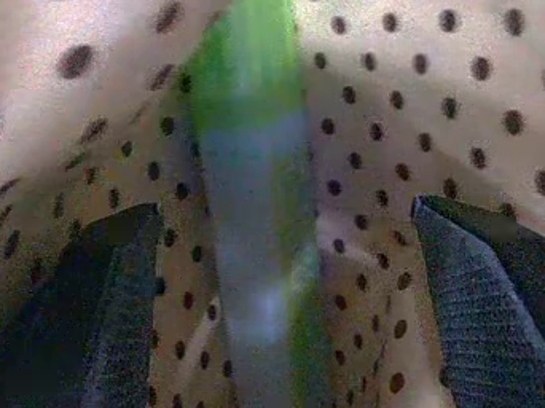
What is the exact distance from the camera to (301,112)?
0.432ft

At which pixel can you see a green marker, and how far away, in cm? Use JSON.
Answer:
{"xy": [257, 263], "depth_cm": 13.5}

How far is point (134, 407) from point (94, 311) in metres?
0.018

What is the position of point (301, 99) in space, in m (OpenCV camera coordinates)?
(0.006, -0.022, 0.131)

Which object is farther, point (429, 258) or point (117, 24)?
point (429, 258)

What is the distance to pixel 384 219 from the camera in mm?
134

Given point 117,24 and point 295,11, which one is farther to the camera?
point 295,11

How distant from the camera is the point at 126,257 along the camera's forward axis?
80mm

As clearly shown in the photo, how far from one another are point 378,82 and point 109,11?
0.230ft

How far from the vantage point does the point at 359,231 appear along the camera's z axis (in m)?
0.141

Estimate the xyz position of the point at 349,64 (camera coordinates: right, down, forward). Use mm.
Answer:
(15, -28, 123)

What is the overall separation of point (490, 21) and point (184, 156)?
0.067 meters

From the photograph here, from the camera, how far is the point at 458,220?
9.3 centimetres

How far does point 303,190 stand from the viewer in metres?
0.136

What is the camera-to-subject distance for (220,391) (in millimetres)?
149

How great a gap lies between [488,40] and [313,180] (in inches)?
2.08

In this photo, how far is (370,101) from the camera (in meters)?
0.124
